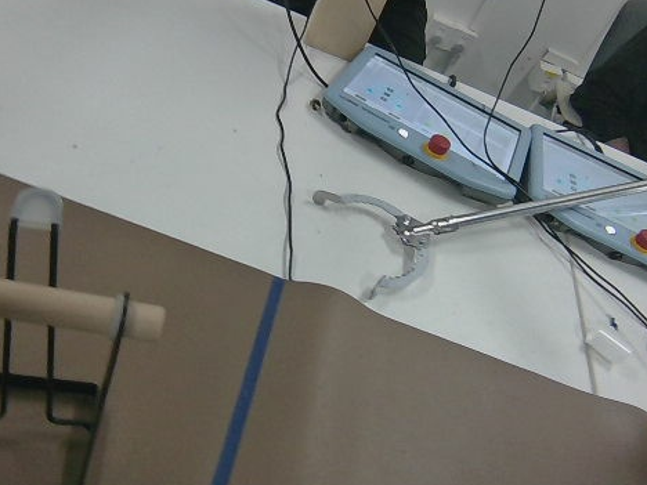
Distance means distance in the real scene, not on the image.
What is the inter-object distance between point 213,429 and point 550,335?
0.488 meters

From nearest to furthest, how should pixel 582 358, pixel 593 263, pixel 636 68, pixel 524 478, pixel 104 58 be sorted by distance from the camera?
pixel 524 478
pixel 582 358
pixel 104 58
pixel 593 263
pixel 636 68

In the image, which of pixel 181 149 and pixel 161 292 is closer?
pixel 161 292

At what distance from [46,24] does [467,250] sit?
606 millimetres

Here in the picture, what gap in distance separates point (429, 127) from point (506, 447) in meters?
0.525

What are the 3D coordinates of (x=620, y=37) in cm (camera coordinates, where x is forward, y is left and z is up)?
(150.5, -68.2, 47.1)

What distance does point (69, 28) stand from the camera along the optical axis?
82.6 centimetres

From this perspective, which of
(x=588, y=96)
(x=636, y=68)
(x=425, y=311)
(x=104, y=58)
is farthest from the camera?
(x=588, y=96)

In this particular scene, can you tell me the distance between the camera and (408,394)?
0.486 m

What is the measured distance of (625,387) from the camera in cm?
74.3

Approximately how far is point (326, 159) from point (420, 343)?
367mm

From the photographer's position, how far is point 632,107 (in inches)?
56.26

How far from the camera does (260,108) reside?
0.857 metres

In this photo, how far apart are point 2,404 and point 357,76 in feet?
2.340

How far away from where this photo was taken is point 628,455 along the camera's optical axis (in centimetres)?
52.8

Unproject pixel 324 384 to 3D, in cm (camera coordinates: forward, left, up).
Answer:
(46.3, 0.0, -10.3)

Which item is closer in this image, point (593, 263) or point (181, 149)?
point (181, 149)

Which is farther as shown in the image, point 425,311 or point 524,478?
point 425,311

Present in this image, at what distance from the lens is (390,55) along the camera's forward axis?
1.015 m

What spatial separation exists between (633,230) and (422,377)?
1.897 feet

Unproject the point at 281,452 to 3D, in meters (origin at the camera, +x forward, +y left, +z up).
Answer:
(0.415, 0.027, -0.137)

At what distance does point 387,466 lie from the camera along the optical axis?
0.437m

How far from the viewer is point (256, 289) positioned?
1.642 feet
